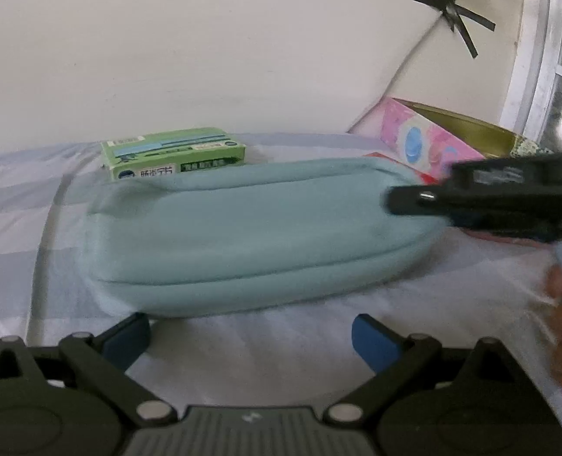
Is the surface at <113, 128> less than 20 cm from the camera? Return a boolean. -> False
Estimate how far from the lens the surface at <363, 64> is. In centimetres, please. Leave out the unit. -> 43.8
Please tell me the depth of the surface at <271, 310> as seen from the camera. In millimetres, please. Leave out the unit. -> 165
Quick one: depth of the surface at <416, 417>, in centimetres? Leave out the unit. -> 5.5
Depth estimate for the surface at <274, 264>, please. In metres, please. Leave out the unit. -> 0.149
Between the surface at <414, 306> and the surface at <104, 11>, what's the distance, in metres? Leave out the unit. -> 0.447
